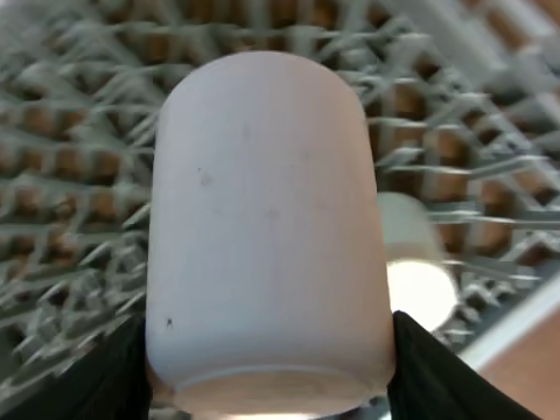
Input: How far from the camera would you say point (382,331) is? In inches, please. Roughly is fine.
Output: 3 inches
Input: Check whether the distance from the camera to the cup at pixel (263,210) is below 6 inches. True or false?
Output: true
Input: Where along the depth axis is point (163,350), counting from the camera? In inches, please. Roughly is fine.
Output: 3 inches
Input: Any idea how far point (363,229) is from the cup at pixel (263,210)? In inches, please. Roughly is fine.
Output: 1 inch
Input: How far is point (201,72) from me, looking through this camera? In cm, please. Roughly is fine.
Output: 9 centimeters
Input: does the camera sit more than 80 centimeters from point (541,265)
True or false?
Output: false
